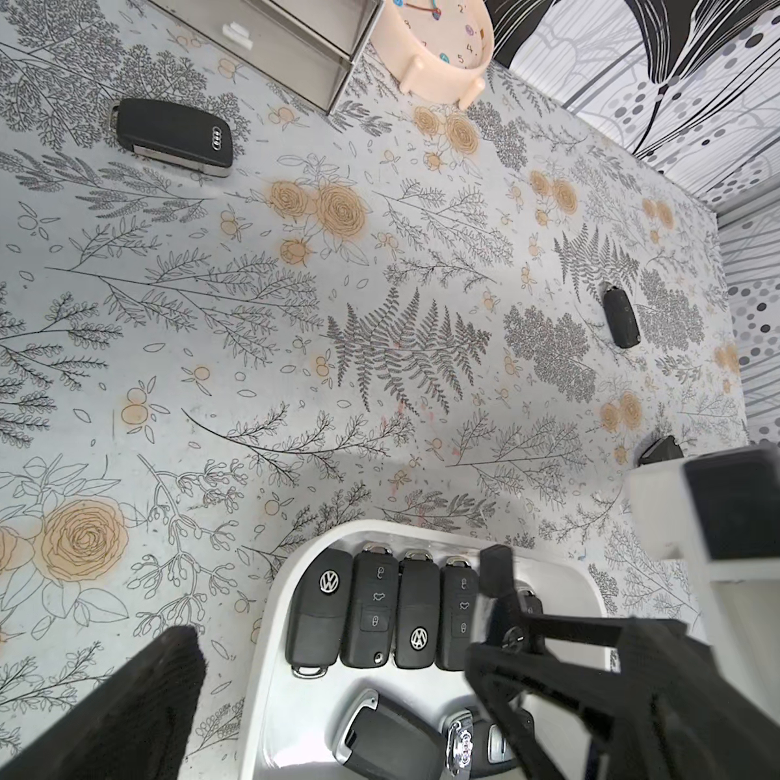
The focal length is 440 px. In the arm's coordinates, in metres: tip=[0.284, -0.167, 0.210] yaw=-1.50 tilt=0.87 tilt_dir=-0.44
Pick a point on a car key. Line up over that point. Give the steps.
Car key: pixel (372, 608)
Where the gripper would land: (234, 563)
Error right in the image: about 0.083 m
Error up in the image: about -0.028 m
Image right, in the arm's axes = (cos(yaw), sin(yaw)) = (cos(-1.50), sin(-1.50)) = (0.071, -0.997)
Image up, in the arm's axes = (-sin(yaw), cos(yaw)) = (0.997, 0.071)
Move = error right * image right + error up * image up = 0.083 * (0.071, -0.997) + (-0.028) * (0.997, 0.071) = (-0.022, -0.085) m
Target = tip + move = (0.284, -0.167) + (-0.022, -0.085) = (0.262, -0.252) m
Distance to move = sqrt((-0.022)^2 + (-0.085)^2) = 0.088 m
Lined up to begin with (within 0.02 m)? 0.088 >= 0.02, so no
